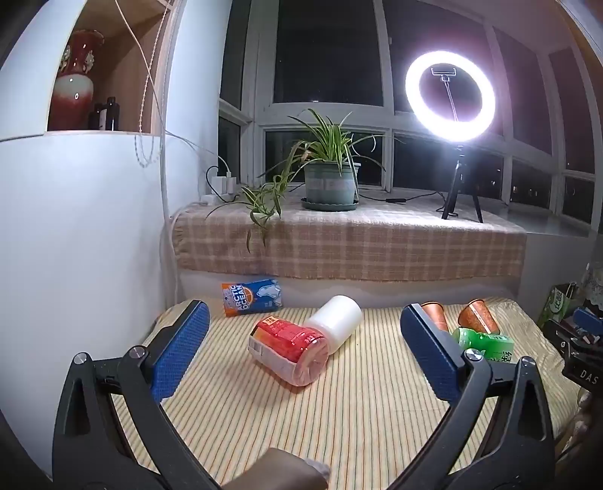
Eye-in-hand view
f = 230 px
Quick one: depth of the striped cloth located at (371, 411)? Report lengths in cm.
about 23.4 centimeters

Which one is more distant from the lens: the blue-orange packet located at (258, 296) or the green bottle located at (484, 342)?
the blue-orange packet

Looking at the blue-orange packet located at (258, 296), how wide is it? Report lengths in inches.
about 2.5 inches

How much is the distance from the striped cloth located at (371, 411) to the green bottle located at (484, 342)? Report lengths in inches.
about 8.0 inches

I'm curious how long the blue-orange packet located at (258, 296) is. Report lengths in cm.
about 11.6 centimeters

